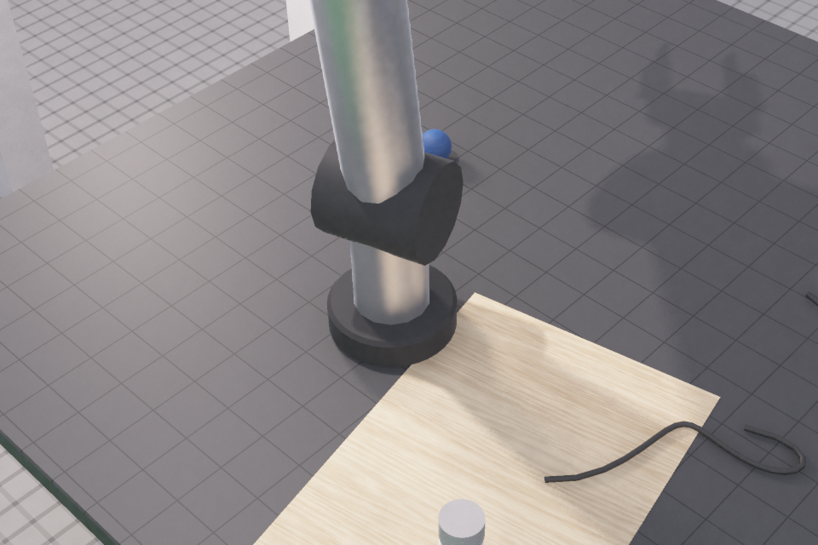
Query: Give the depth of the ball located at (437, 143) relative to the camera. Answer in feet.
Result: ~4.6 ft.
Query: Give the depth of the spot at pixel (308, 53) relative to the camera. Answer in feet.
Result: ~5.3 ft.
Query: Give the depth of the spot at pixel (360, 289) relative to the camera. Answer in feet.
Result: ~3.9 ft.
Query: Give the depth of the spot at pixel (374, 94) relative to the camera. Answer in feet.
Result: ~3.3 ft.
